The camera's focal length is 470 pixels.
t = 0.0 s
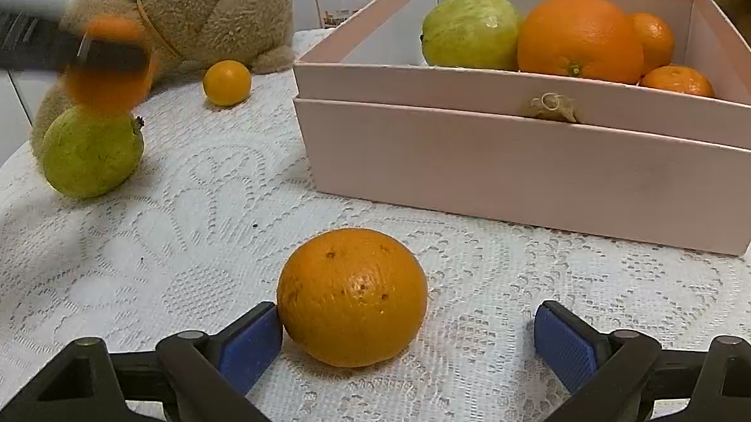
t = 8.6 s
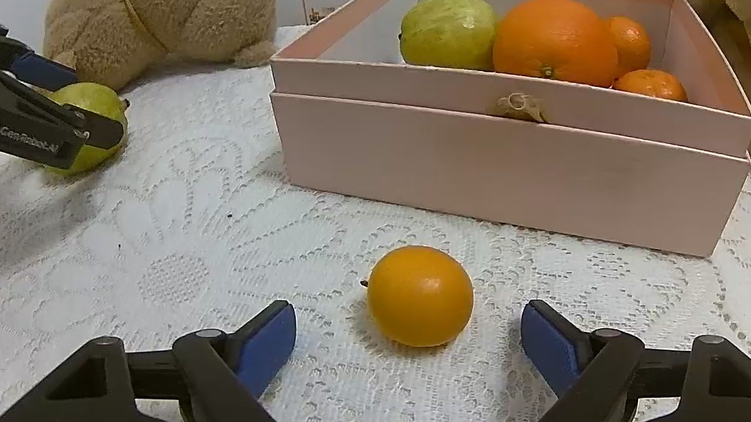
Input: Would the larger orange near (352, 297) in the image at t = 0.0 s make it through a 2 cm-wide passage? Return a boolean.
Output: false
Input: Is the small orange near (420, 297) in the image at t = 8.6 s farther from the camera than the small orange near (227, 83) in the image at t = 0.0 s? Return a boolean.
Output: false
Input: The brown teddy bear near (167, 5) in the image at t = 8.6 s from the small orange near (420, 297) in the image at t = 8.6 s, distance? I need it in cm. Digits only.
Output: 30.7
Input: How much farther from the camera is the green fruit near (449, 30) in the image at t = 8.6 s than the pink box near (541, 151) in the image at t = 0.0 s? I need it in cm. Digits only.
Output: 9.1
